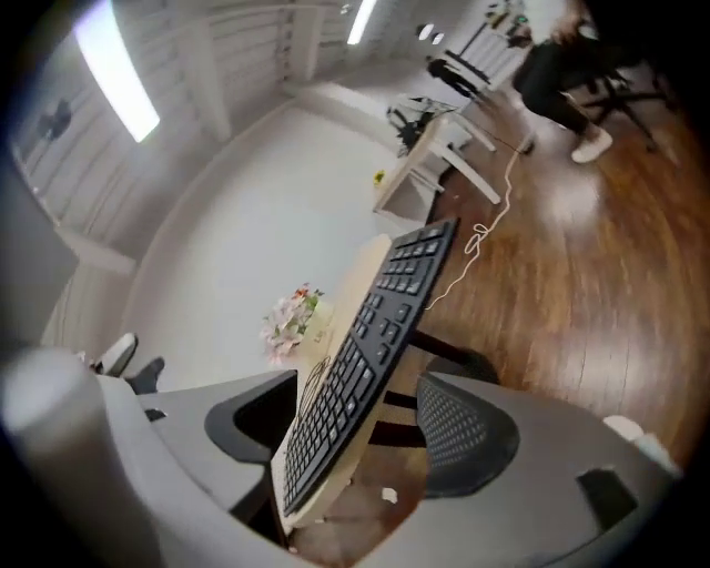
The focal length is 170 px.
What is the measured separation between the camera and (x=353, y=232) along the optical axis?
1.68 meters

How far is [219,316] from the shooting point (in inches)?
48.29

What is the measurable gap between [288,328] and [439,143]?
1.34 m

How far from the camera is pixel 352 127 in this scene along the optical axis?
1880mm

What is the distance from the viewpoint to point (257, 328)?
131.6cm

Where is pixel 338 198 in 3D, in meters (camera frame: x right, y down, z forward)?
(-0.198, -0.919, 1.681)

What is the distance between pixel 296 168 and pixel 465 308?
2.09 m

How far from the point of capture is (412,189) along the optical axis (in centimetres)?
196.5

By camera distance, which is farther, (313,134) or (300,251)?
(313,134)

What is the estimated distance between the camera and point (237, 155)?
1.41 meters

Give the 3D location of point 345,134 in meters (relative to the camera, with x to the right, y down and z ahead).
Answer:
(-0.160, -2.008, 1.828)

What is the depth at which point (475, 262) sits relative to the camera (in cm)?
108.0

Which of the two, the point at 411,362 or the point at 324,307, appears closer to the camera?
the point at 324,307

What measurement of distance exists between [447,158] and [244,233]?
1776 mm

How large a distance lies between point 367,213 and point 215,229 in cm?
155.8

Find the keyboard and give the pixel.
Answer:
(372, 333)

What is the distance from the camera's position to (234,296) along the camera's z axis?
50.86 inches

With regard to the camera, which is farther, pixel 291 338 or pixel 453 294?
pixel 453 294
